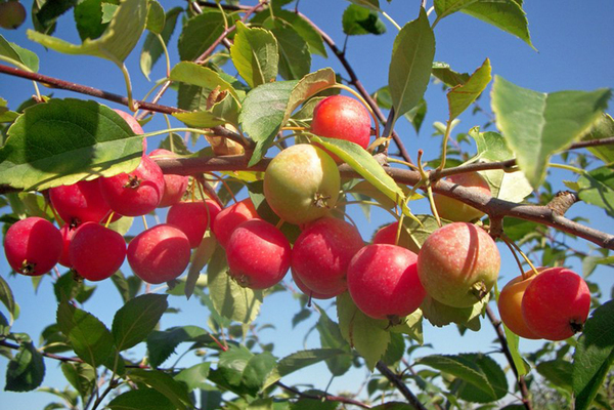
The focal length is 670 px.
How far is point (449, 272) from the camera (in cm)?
25.9
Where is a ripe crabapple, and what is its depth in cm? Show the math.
Position in the image: (458, 264)
Edge pixels: (443, 303), (474, 224)
Size in pixels = √((474 − 443)² + (303 − 224)²) = 85 px
True size ≈ 3.3 cm
Distance = focal length × true size ÷ size in pixels = 670 × 3.3 ÷ 85 = 26.0 cm
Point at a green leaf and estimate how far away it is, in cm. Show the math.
Position in the image: (542, 122)
Edge pixels: (502, 131), (605, 107)
Size in pixels = √((605 − 502)² + (131 − 107)²) = 106 px
True size ≈ 3.1 cm
Distance = focal length × true size ÷ size in pixels = 670 × 3.1 ÷ 106 = 19.6 cm
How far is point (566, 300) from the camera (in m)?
0.28
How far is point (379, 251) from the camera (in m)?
0.28
